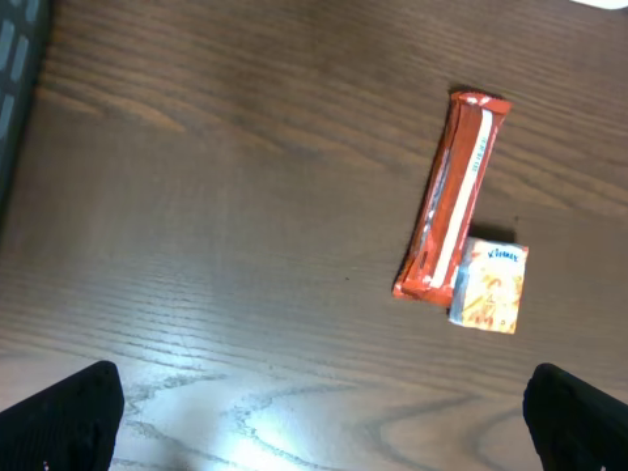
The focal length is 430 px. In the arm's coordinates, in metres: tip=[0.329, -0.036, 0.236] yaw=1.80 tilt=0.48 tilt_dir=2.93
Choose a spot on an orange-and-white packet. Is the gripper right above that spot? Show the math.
Orange-and-white packet: at (479, 110)
Going straight down, the gripper lands at: (250, 272)
Gap right in the image ≈ 0.182 m
Gap up in the image ≈ 0.132 m
Image right, in the arm's axes = (cos(yaw), sin(yaw)) = (cos(1.80), sin(1.80)) = (-0.227, 0.974)
Image up, in the arm's axes = (-sin(yaw), cos(yaw)) = (-0.974, -0.227)
Move = gap right × image right + gap up × image up = 0.182 × (-0.227, 0.974) + 0.132 × (-0.974, -0.227) = (-0.170, 0.147) m
Goal = tip + move = (0.329, -0.036) + (-0.170, 0.147) = (0.159, 0.111) m
Length of the move = √((-0.170)² + 0.147²) = 0.225 m
Lined up (within 0.02 m)? 0.225 ≥ 0.02, so no
